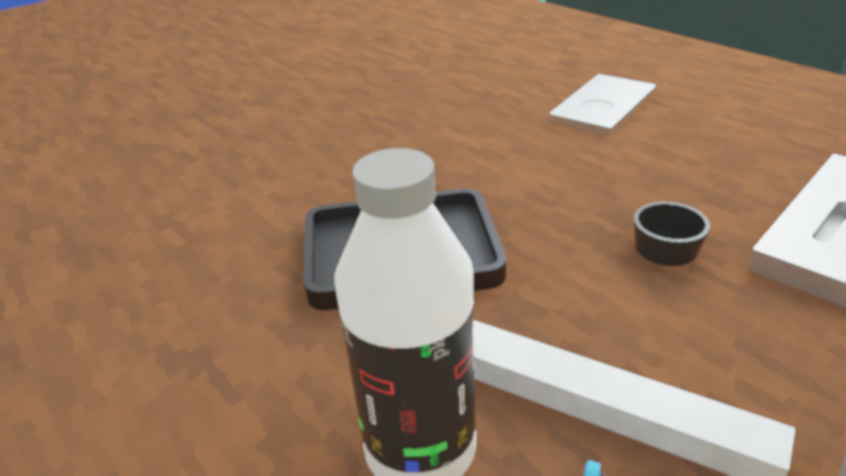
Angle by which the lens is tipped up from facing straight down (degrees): 55°
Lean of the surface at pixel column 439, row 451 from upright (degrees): 0°
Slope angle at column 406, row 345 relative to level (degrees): 89°
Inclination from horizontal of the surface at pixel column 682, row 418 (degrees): 0°
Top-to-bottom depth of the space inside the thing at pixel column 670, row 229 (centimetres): 2.1 cm
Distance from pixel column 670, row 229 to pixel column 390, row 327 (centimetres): 29.0 cm
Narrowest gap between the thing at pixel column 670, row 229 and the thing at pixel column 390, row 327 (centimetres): 17.8 cm
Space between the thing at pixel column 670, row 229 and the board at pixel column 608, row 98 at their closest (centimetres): 15.0 cm
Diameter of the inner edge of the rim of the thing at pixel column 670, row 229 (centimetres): 4.3 cm
